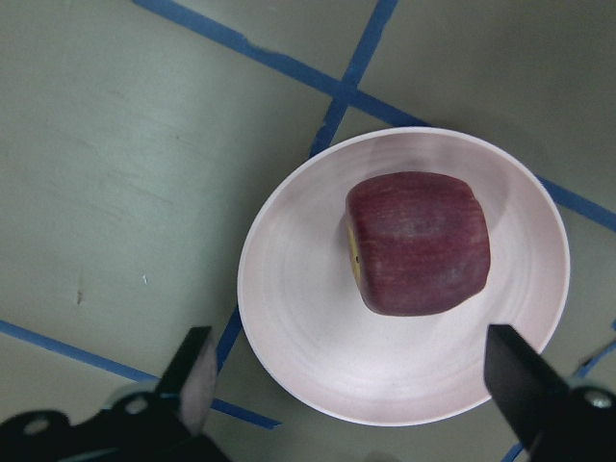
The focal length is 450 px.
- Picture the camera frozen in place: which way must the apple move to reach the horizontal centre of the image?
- left
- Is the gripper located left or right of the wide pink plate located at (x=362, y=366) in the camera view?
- left
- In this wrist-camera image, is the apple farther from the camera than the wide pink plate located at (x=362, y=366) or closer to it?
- closer
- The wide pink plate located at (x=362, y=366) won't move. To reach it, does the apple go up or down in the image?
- down
